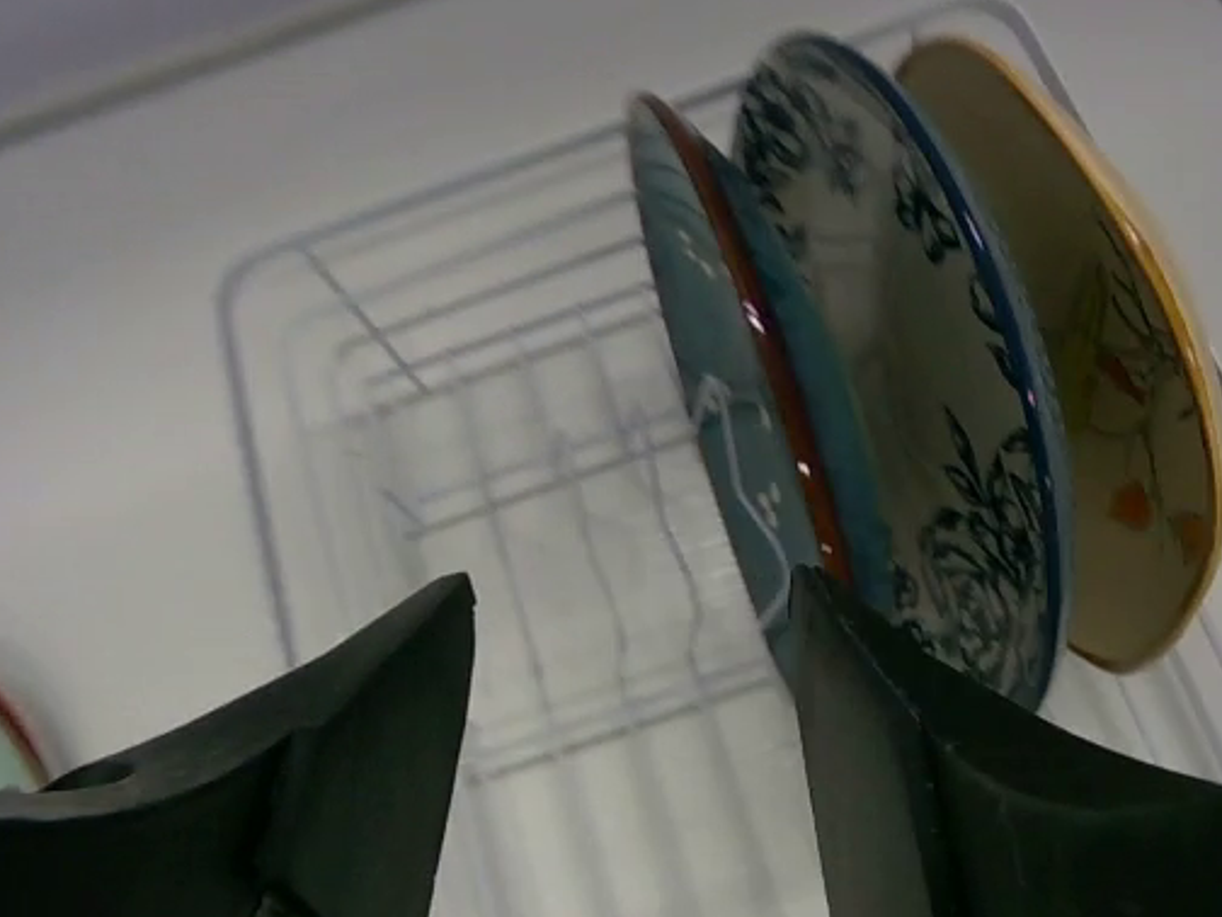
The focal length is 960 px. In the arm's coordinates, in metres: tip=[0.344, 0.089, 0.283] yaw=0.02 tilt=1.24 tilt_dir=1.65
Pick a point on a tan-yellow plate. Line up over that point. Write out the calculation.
Tan-yellow plate: at (1109, 379)
Spot straight below the gripper: (756, 740)
Offset right in the image: about 0.112 m
Offset up in the image: about 0.081 m
Image right, in the arm's axes = (cos(yaw), sin(yaw)) = (cos(0.02), sin(0.02)) = (1.000, 0.020)
Image up, in the arm's axes = (-sin(yaw), cos(yaw)) = (-0.020, 1.000)
Move = offset right * image right + offset up * image up = 0.112 * (1.000, 0.020) + 0.081 * (-0.020, 1.000) = (0.110, 0.083) m
Target = tip + move = (0.344, 0.089) + (0.110, 0.083) = (0.454, 0.172) m
Length of the move = sqrt(0.110^2 + 0.083^2) = 0.138 m
Already lined up (within 0.02 m)? 0.138 >= 0.02, so no
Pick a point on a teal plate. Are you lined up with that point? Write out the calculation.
Teal plate: at (709, 403)
Spot straight below the gripper: (756, 740)
Offset right in the image: about -0.008 m
Offset up in the image: about 0.117 m
Image right, in the arm's axes = (cos(yaw), sin(yaw)) = (cos(0.02), sin(0.02)) = (1.000, 0.020)
Image up, in the arm's axes = (-sin(yaw), cos(yaw)) = (-0.020, 1.000)
Move = offset right * image right + offset up * image up = -0.008 * (1.000, 0.020) + 0.117 * (-0.020, 1.000) = (-0.010, 0.117) m
Target = tip + move = (0.344, 0.089) + (-0.010, 0.117) = (0.334, 0.206) m
Length of the move = sqrt((-0.010)^2 + 0.117^2) = 0.117 m
Lined up (within 0.02 m)? 0.117 >= 0.02, so no
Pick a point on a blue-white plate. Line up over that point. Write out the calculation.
Blue-white plate: at (915, 403)
Spot straight below the gripper: (756, 740)
Offset right in the image: about 0.061 m
Offset up in the image: about 0.082 m
Image right, in the arm's axes = (cos(yaw), sin(yaw)) = (cos(0.02), sin(0.02)) = (1.000, 0.020)
Image up, in the arm's axes = (-sin(yaw), cos(yaw)) = (-0.020, 1.000)
Move = offset right * image right + offset up * image up = 0.061 * (1.000, 0.020) + 0.082 * (-0.020, 1.000) = (0.059, 0.083) m
Target = tip + move = (0.344, 0.089) + (0.059, 0.083) = (0.403, 0.172) m
Length of the move = sqrt(0.059^2 + 0.083^2) = 0.102 m
Already lined up (within 0.02 m)? 0.102 >= 0.02, so no
